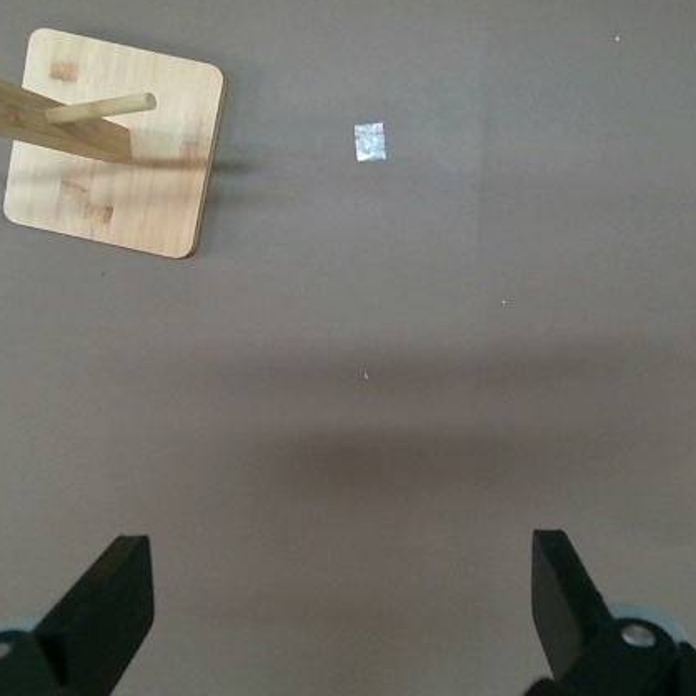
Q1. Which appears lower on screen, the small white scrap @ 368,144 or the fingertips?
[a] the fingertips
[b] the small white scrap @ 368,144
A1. a

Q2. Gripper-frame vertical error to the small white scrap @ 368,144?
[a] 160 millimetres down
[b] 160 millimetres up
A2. b

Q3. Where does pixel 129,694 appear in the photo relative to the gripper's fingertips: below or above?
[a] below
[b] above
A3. a

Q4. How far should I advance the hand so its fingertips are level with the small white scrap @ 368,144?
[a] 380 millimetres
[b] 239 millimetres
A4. a

